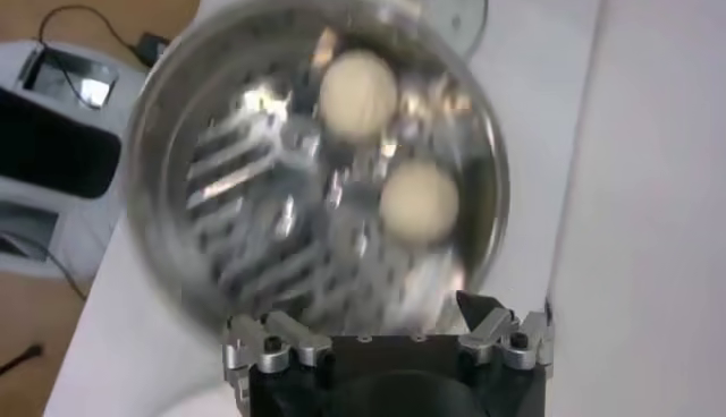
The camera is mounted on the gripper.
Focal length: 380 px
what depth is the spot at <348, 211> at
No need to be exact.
0.35 m
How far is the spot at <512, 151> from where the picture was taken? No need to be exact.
0.57 m
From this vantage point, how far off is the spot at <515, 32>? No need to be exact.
0.59 m
